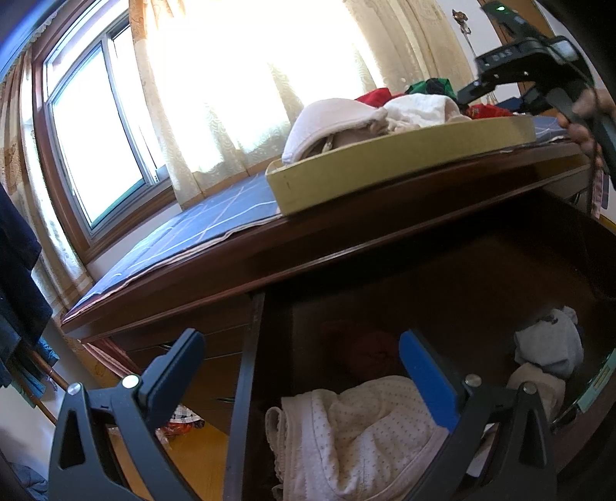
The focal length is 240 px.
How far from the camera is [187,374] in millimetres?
84

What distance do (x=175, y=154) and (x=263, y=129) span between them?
0.969 ft

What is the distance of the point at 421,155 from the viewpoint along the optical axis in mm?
145

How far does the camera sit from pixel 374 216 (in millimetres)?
171

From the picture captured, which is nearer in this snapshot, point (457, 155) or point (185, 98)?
point (457, 155)

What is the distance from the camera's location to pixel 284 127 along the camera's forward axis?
0.62 meters

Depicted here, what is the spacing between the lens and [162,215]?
0.77m

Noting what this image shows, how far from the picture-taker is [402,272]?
11.86 inches

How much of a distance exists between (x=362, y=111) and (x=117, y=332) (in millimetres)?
386

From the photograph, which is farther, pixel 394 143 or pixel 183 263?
pixel 183 263

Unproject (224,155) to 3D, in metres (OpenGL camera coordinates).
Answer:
(-0.238, 0.335, -0.649)

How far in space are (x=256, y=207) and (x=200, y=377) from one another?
29.8 centimetres

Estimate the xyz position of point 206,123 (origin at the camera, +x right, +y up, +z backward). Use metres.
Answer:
(-0.290, 0.424, -0.584)

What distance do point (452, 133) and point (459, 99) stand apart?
10.1cm

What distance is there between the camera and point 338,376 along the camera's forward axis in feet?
0.67

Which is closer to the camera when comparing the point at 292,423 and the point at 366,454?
the point at 366,454

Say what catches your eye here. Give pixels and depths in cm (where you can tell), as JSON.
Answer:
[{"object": "bright window", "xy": [96, 131]}, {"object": "open drawer", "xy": [246, 385], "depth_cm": 13.7}, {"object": "counter", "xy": [347, 239], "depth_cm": 18.3}, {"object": "shallow yellow-walled box", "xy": [385, 170], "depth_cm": 15.0}]

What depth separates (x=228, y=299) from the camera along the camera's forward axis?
24.9 centimetres
